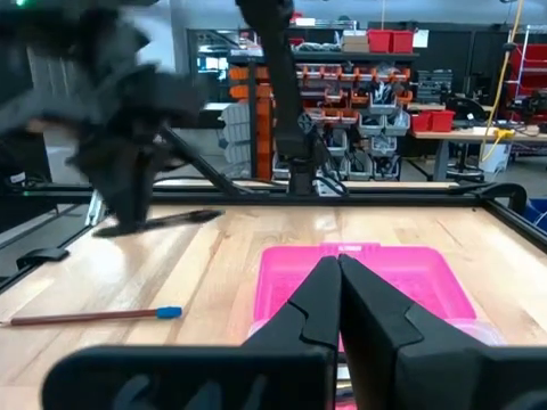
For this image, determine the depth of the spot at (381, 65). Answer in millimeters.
2123 mm

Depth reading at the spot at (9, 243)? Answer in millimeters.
2652 mm

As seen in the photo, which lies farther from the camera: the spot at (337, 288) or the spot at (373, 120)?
the spot at (373, 120)

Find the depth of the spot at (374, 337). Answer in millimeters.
67 mm

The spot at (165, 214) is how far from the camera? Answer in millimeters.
703 mm

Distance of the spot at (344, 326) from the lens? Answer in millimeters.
87 mm

